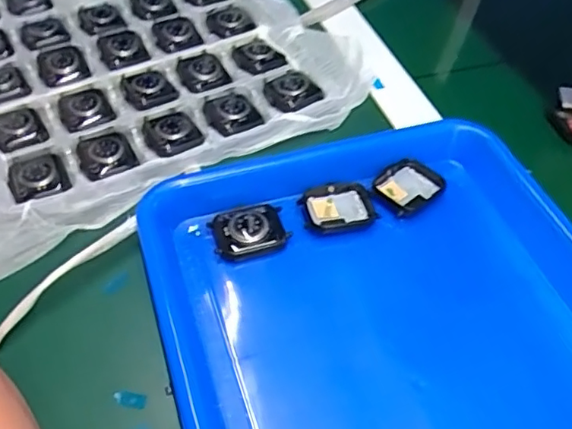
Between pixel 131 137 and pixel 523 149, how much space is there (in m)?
1.764

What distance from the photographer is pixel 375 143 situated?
391 mm

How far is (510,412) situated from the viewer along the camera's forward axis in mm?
304

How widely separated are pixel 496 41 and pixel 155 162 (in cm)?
101.6

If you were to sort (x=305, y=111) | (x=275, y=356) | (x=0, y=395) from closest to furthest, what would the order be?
(x=0, y=395) < (x=275, y=356) < (x=305, y=111)

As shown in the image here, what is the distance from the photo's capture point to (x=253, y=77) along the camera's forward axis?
457 millimetres

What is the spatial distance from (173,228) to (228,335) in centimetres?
8.2

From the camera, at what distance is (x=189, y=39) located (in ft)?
1.588

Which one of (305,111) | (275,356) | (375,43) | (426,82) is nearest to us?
(275,356)

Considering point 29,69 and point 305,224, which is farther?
point 29,69

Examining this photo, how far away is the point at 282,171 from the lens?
1.234 feet

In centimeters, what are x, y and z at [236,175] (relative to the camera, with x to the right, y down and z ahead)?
(-3.2, -2.5, 37.0)

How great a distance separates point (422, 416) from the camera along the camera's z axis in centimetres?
29.7

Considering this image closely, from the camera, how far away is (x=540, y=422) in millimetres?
302

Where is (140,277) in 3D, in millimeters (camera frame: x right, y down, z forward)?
(-94, 41, 360)

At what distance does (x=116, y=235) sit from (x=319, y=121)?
174mm

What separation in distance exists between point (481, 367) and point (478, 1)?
84.2 centimetres

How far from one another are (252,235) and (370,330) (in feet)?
0.302

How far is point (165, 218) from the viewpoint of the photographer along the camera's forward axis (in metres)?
0.359

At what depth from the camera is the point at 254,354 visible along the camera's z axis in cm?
31.8

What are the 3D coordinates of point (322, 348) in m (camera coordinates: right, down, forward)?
(0.021, 0.077, 0.322)

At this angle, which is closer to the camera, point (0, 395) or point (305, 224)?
point (0, 395)

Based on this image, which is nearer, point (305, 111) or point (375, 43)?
point (305, 111)
